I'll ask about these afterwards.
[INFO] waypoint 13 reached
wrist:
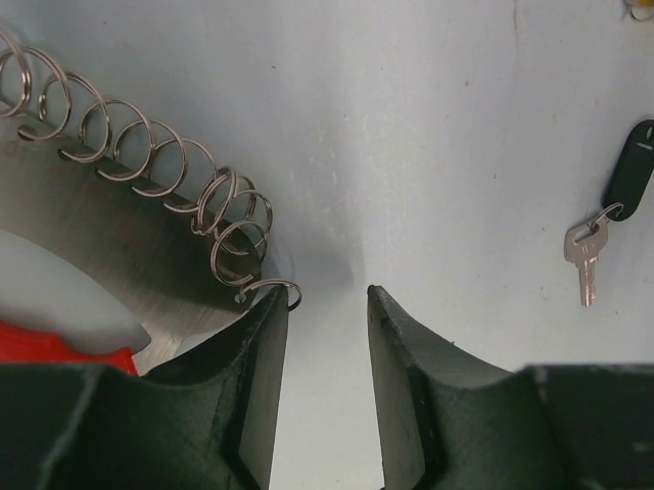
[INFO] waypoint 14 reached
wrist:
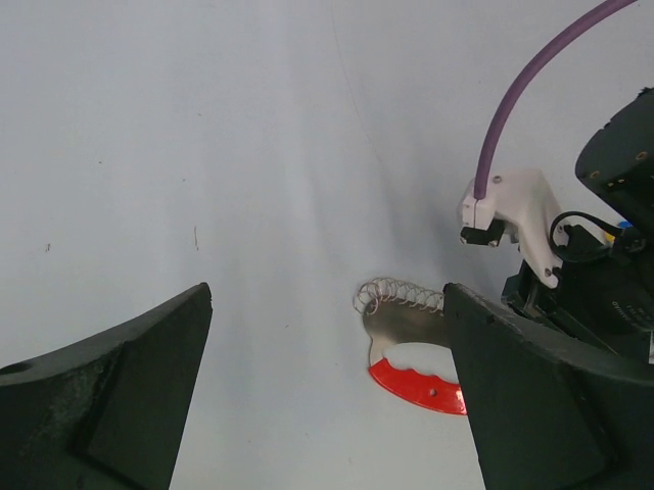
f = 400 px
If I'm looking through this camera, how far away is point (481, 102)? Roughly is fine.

18 inches

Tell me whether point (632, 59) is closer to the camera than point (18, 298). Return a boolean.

false

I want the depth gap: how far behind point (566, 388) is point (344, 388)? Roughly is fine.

11 inches

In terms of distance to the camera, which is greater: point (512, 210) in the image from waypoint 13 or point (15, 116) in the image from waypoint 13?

point (512, 210) in the image from waypoint 13

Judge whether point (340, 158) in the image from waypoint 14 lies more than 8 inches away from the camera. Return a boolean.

true

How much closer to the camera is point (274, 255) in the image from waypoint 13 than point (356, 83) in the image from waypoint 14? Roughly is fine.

12 inches

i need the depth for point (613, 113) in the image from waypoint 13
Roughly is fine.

7 inches

